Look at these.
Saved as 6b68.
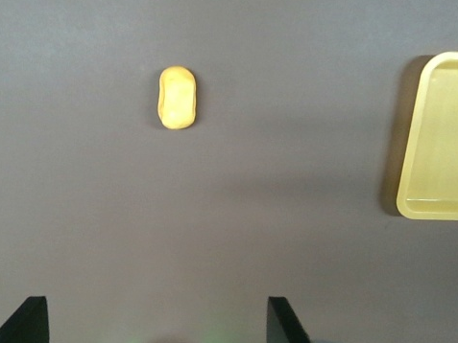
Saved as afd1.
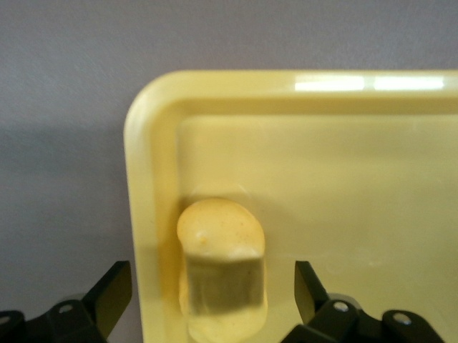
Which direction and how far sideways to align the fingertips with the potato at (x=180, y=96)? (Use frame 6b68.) Something like 0.7 centimetres to the right.
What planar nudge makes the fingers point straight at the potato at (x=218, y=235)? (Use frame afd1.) Slide 0.3 centimetres to the right and 2.7 centimetres up.
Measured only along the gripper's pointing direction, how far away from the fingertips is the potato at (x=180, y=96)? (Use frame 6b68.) The potato at (x=180, y=96): 37.6 centimetres.
